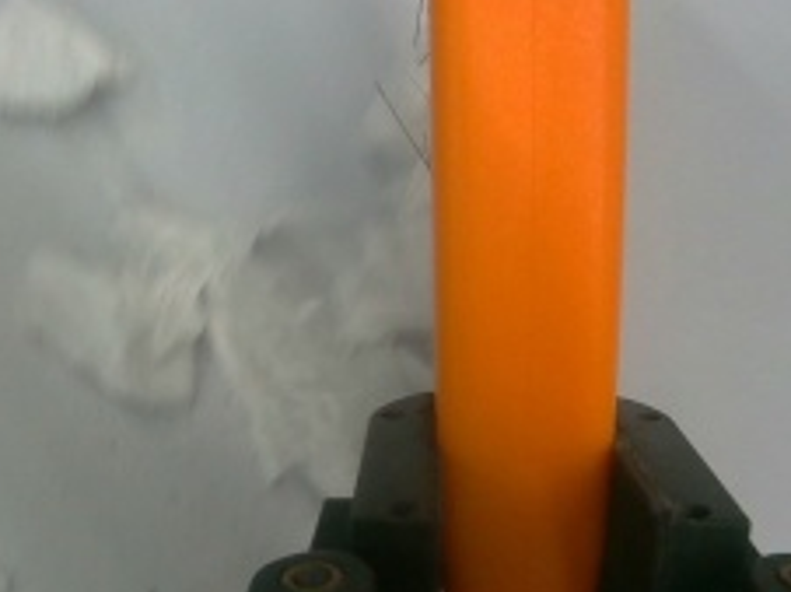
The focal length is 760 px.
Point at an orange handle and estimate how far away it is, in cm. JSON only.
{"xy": [526, 50], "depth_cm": 7.9}
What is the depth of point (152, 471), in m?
0.185
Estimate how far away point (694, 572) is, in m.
0.075
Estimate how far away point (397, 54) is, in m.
0.195
